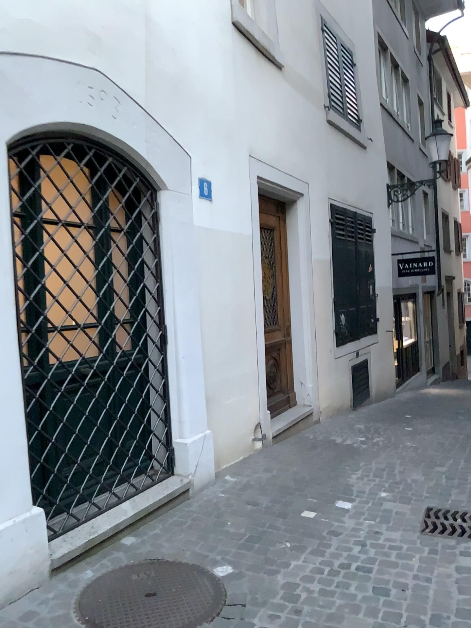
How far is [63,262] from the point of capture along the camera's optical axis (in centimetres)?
317

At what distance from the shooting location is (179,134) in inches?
157

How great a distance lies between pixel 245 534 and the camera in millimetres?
3227

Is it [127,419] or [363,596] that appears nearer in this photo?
[363,596]

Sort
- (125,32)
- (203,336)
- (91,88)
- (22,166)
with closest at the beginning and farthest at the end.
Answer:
(22,166) < (91,88) < (125,32) < (203,336)

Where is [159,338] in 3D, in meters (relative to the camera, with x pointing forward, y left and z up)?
(3.77, 0.54, -0.23)

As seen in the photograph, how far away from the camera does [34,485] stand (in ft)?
9.58

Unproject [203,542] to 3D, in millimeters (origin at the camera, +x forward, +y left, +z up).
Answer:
(3137, 184, -1404)

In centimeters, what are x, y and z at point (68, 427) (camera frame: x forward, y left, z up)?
(325, 103, -74)

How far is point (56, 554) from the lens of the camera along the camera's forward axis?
2.77m

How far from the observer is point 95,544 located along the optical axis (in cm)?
300

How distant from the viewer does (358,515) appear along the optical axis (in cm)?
351

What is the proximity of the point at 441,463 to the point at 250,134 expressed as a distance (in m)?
3.44

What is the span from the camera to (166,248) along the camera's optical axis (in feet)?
12.6

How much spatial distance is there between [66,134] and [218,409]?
256cm

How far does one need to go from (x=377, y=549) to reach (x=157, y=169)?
2.83m

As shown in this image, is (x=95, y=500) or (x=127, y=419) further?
(x=127, y=419)

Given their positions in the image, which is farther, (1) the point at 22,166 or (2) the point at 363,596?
(1) the point at 22,166

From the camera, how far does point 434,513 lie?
3.55 m

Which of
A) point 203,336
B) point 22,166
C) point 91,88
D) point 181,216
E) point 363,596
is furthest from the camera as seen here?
point 203,336

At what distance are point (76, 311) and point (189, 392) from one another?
1207mm

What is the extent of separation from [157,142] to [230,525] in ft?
8.72

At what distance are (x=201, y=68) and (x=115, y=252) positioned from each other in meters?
1.81
